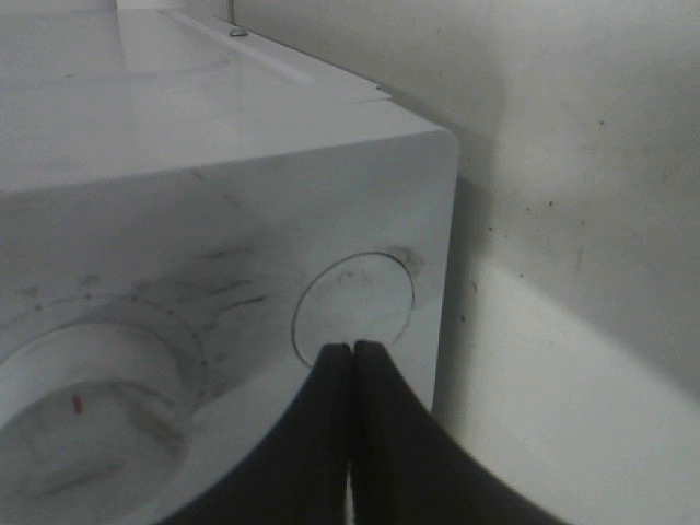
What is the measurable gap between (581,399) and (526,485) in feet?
0.137

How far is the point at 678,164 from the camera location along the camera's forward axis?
0.339 ft

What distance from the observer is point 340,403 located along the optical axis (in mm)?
91

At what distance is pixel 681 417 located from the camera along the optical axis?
0.112 meters

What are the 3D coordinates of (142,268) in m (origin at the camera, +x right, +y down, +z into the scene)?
(-0.043, 0.006, 0.113)

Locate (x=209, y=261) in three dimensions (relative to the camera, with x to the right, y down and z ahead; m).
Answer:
(-0.031, 0.005, 0.120)

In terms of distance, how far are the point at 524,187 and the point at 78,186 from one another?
102mm

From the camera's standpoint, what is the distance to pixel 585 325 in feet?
0.428

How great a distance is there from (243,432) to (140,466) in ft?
0.113

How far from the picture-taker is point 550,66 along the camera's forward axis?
126 mm

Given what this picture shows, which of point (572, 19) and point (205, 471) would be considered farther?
point (205, 471)

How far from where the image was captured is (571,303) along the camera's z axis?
0.133 meters

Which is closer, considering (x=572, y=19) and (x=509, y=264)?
(x=572, y=19)

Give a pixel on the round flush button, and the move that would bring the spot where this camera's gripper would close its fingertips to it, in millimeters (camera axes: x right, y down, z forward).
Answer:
(356, 301), offset (1, -15, 24)

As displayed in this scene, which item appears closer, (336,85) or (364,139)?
(364,139)

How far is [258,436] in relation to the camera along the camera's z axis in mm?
146

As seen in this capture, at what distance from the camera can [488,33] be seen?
14.2cm

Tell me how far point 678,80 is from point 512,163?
0.152ft
